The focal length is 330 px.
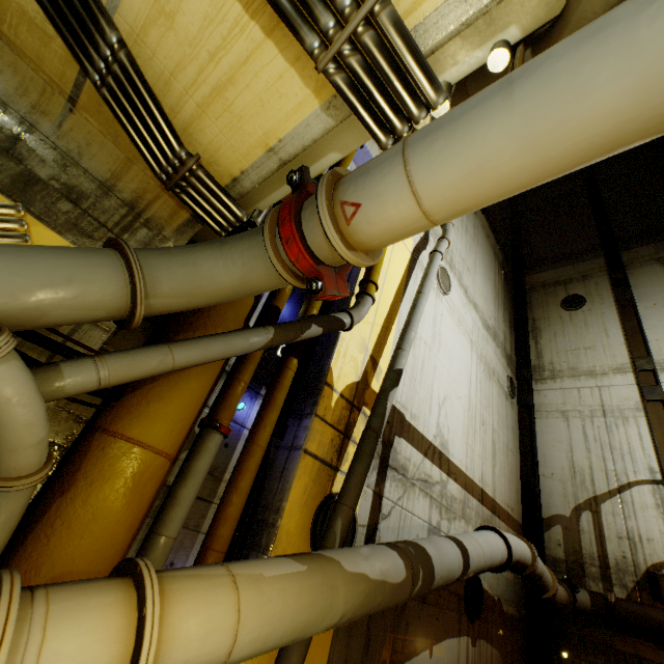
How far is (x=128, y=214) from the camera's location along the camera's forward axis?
115 inches

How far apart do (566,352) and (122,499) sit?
1426 centimetres

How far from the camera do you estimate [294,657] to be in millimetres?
2975

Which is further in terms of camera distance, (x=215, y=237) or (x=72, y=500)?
(x=215, y=237)

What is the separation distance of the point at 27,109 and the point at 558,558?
528 inches

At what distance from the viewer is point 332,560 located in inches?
102

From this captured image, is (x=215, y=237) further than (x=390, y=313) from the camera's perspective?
No

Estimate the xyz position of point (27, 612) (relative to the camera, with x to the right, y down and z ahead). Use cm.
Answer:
(-122, 112, 133)

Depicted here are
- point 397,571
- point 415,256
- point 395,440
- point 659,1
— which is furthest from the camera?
point 415,256

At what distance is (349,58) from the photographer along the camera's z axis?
5.38 ft

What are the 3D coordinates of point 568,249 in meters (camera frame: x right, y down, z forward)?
(10.63, -3.71, 14.95)

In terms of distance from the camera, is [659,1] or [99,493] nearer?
[659,1]

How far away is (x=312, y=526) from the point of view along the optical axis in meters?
3.88

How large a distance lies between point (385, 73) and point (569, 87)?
832 mm

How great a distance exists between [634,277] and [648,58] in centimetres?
1530

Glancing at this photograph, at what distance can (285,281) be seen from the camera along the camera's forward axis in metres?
2.51

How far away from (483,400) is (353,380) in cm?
602

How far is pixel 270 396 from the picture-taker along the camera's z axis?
12.9 feet

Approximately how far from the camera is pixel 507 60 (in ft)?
5.25

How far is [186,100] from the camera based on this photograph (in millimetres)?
2176

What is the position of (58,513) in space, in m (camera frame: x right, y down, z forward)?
(-1.77, 1.17, 2.15)

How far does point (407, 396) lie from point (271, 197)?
4549 millimetres

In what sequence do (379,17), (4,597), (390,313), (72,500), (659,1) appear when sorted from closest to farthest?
(659,1) < (4,597) < (379,17) < (72,500) < (390,313)
